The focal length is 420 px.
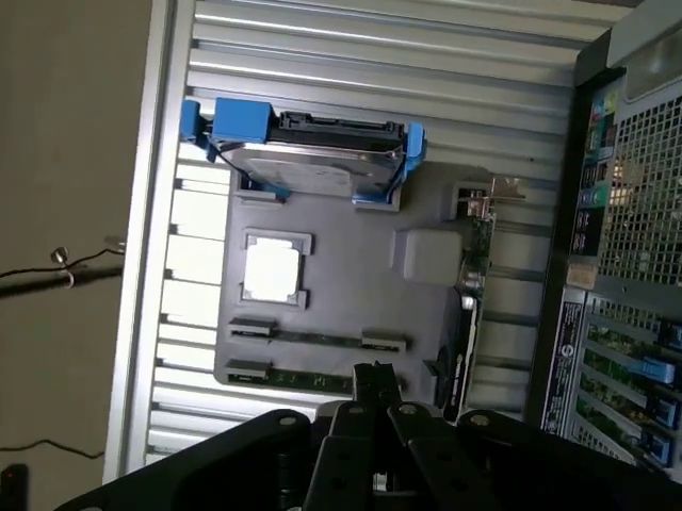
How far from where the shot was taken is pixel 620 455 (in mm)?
271

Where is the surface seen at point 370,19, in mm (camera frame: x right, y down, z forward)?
(26, -205, 354)

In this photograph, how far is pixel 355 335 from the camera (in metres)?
0.357

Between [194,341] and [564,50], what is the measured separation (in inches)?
15.85

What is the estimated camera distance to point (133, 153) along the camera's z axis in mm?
1182

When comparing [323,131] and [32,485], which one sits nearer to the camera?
[323,131]

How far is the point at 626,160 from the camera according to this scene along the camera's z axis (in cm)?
28.4

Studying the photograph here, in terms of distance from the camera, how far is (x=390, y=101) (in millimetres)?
355

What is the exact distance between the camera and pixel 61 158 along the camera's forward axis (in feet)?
3.936

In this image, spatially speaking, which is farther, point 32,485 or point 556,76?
point 32,485

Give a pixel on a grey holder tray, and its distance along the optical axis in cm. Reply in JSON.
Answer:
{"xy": [353, 297], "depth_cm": 35.6}

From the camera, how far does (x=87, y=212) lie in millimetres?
1199

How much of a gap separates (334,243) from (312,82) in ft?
0.456

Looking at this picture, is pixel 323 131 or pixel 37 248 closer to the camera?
pixel 323 131

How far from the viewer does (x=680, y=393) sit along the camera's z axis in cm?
21.6

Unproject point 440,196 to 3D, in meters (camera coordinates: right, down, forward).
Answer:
(0.084, -0.054, 0.351)

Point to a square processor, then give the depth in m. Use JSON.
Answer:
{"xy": [274, 267], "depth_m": 0.343}

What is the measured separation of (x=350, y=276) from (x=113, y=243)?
42.12 inches

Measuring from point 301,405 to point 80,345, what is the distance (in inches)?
43.99
